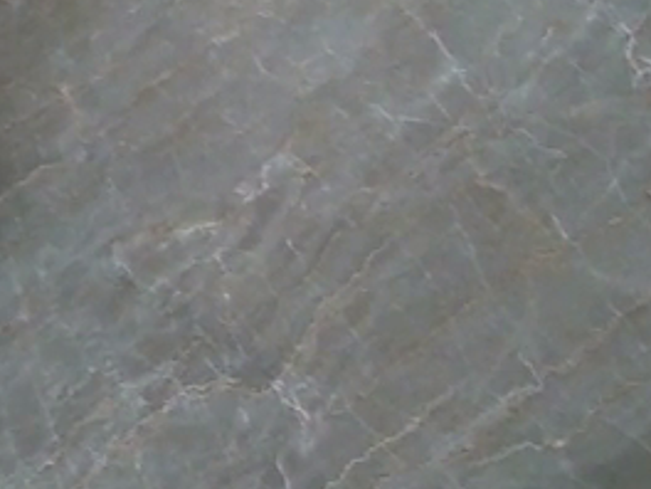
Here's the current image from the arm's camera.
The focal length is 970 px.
In this picture, how far from the camera is the point at 294,198, in centimetres? -> Close to 33.4 cm.
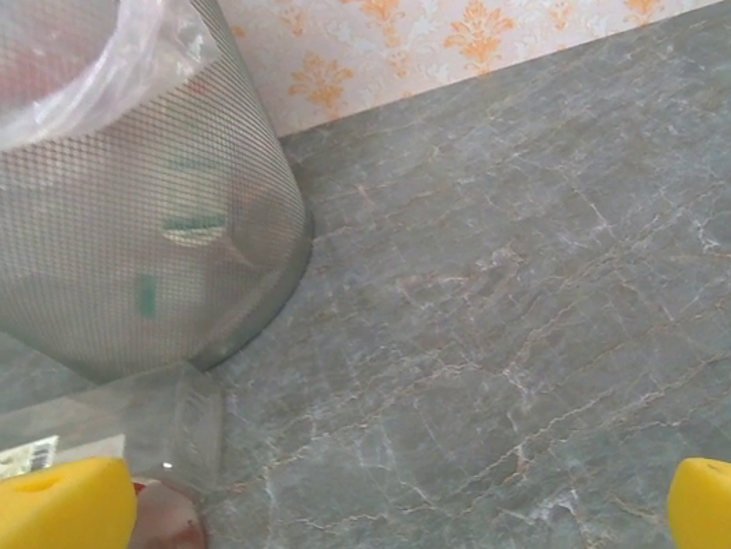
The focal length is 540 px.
In this picture, how far from the camera is the point at 297,351, in centimetres? -> Close to 34.9 cm.
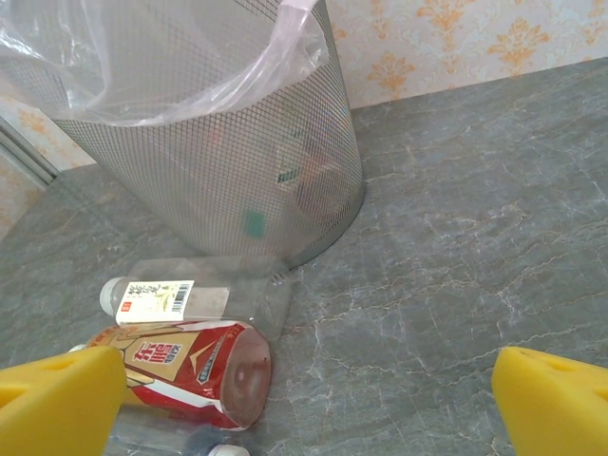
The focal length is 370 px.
In this picture, how far from the camera is the point at 588,181, in centimetres? -> Close to 31.2 cm.
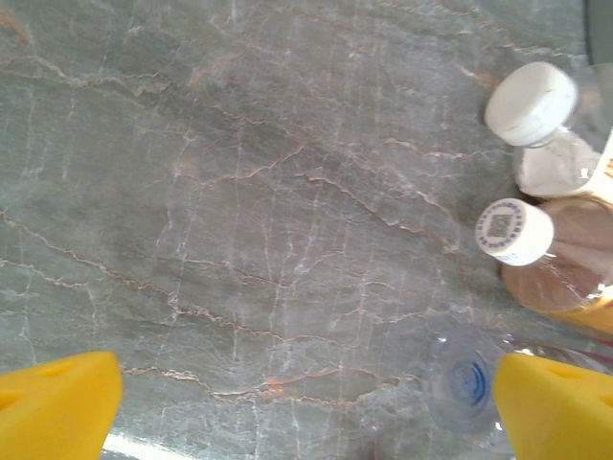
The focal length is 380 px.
In this picture, how far from the camera is the point at 249,214, in centimetres? -> Close to 16.9 cm.
